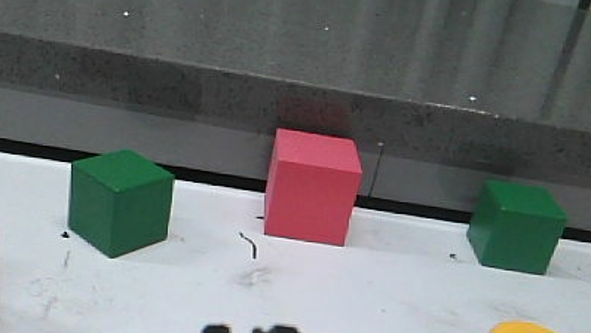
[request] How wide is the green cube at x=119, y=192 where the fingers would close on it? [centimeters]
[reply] Just about 6.4 cm.
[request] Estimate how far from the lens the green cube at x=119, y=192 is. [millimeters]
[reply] It's roughly 443 mm from the lens.
